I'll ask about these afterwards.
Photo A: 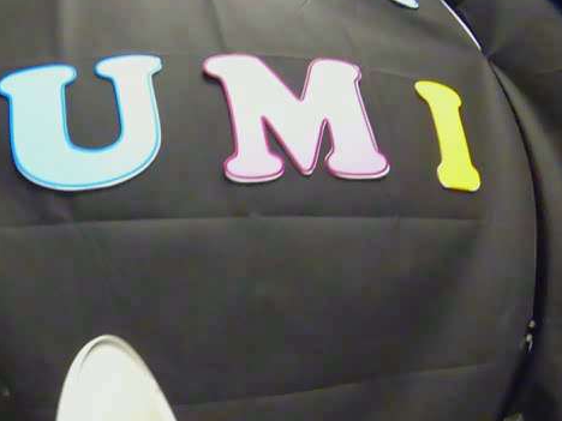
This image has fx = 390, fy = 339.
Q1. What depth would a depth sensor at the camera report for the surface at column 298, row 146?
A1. It's about 32.0 inches away.

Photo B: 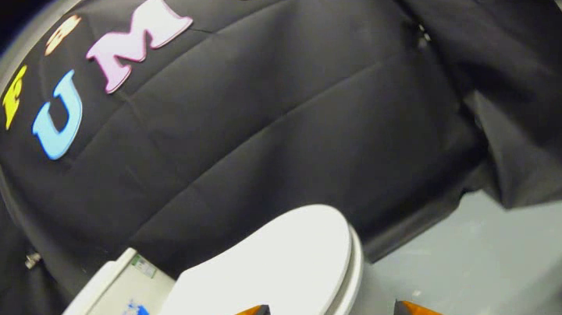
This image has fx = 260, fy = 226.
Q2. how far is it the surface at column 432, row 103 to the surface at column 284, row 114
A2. Roughly 19.2 inches in a straight line.

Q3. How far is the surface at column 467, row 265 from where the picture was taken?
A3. I'd estimate 16.7 inches.

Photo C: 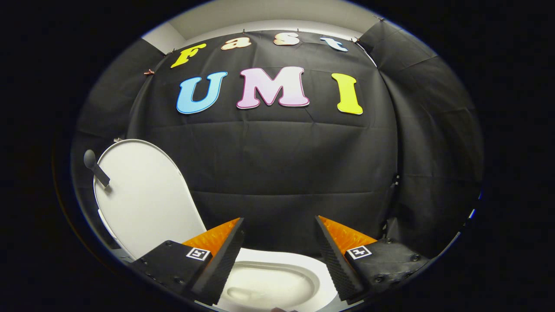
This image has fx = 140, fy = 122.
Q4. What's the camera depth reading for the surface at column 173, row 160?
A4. 24.3 inches, roughly.

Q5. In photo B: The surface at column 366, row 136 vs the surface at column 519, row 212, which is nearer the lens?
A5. Pretty sure it's the surface at column 519, row 212.

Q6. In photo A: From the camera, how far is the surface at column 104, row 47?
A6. The surface at column 104, row 47 sits about 28.6 inches away.

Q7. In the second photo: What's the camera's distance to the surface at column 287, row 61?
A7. Approximately 27.9 inches.

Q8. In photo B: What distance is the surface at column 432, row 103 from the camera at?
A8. 28.9 inches.

